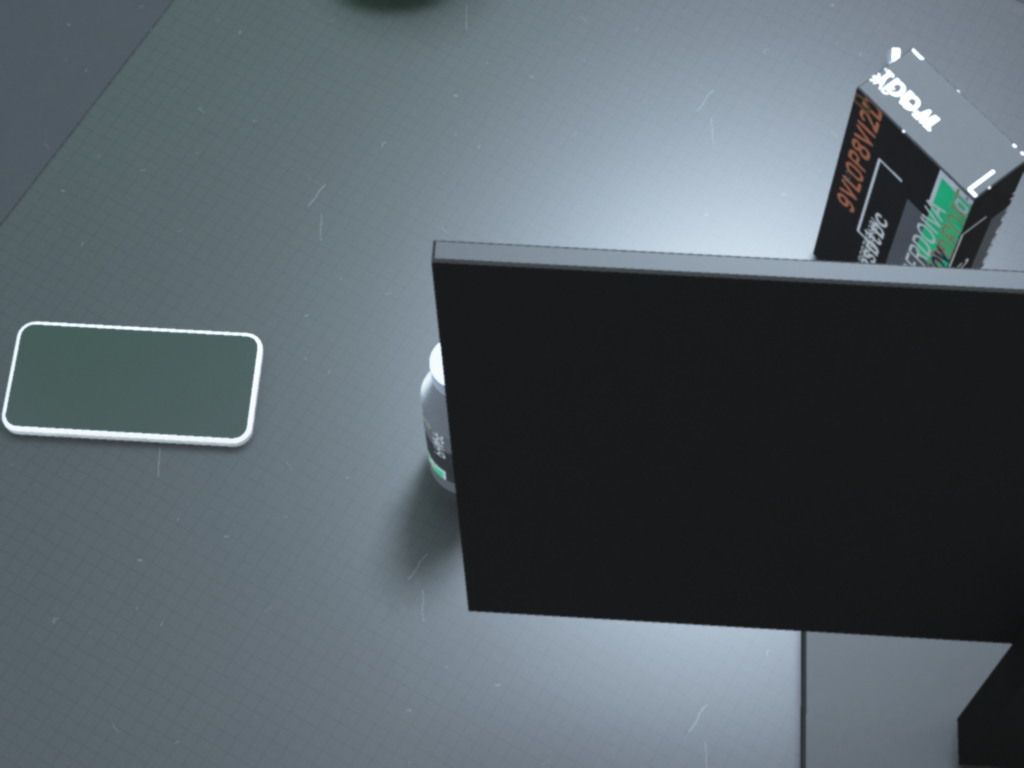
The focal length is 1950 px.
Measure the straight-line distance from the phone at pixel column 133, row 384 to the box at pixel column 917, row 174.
46.1 cm
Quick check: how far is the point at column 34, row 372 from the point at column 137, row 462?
8.3 cm
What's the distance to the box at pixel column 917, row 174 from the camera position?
101.1 cm
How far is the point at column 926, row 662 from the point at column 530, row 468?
38.1 cm
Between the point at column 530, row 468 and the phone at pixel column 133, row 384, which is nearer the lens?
The point at column 530, row 468
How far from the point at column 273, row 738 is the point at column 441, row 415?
20.0 cm
